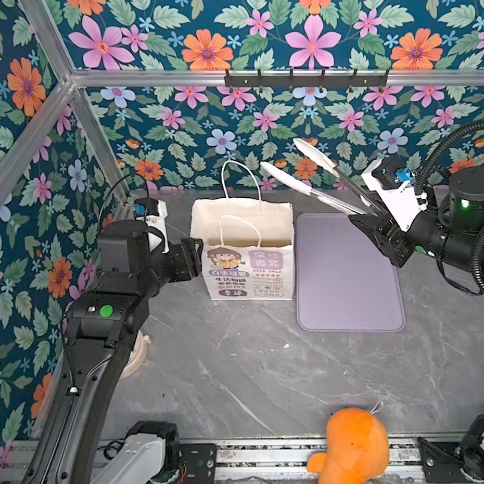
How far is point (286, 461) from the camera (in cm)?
77.1
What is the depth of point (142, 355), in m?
0.878
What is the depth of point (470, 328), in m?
0.939
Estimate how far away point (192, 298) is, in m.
1.005
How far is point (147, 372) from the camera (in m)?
0.883
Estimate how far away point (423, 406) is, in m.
0.829
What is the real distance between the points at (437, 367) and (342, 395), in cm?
23.3
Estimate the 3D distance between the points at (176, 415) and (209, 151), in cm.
71.4
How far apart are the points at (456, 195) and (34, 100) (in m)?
0.910
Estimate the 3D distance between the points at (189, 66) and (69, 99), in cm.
30.7
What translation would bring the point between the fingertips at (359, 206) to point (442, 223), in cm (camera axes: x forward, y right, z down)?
-11.7, 7.8, 2.6
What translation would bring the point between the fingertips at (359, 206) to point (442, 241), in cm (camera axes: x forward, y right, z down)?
-12.5, 7.5, 4.8
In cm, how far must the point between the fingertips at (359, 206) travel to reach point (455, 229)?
17.8
